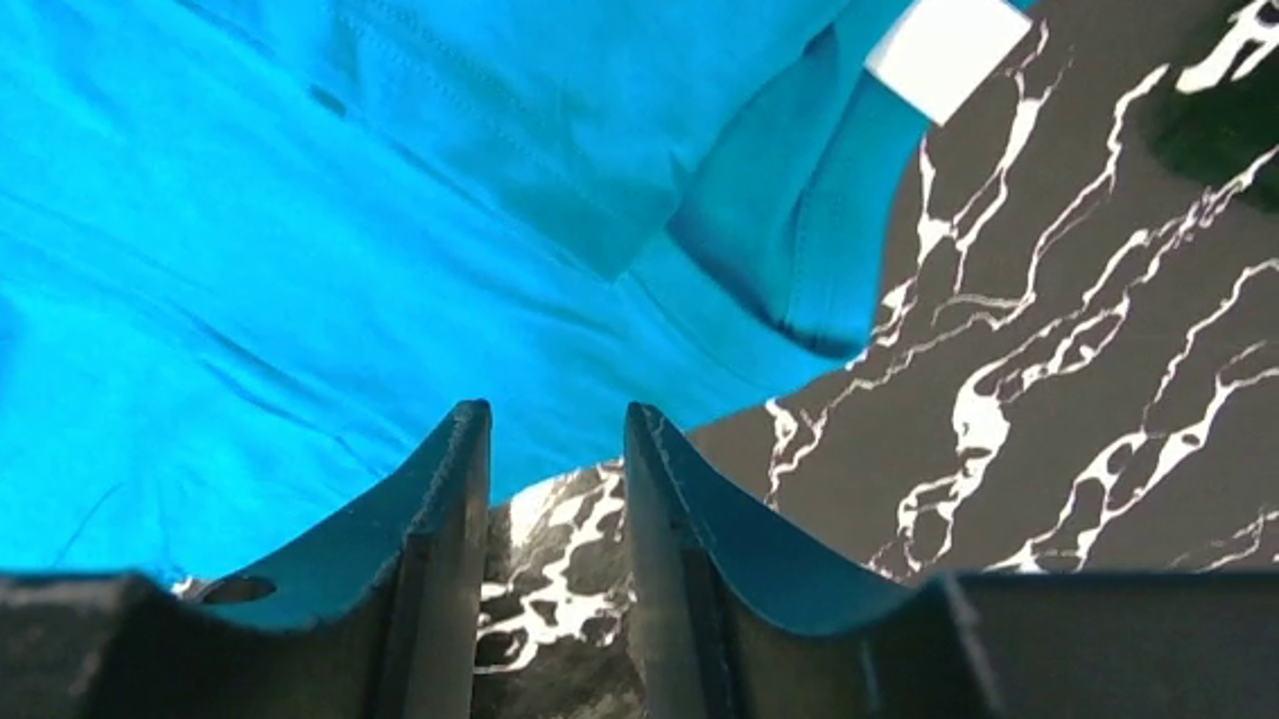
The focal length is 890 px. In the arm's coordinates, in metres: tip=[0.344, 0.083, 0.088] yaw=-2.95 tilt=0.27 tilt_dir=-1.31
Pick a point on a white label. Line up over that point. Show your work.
White label: at (947, 44)
Going straight down, the gripper lands at: (562, 200)
Gap right in the image ≈ 0.082 m
Gap up in the image ≈ 0.040 m
Image right, in the arm's axes = (cos(yaw), sin(yaw)) = (cos(-2.95), sin(-2.95)) = (-0.982, -0.190)
Image up, in the arm's axes = (-sin(yaw), cos(yaw)) = (0.190, -0.982)
Move = gap right × image right + gap up × image up = 0.082 × (-0.982, -0.190) + 0.040 × (0.190, -0.982) = (-0.073, -0.055) m
Target = tip + move = (0.344, 0.083) + (-0.073, -0.055) = (0.271, 0.028) m
Length of the move = √((-0.073)² + (-0.055)²) = 0.091 m
Lined up to begin with (within 0.02 m)? 0.091 ≥ 0.02, so no
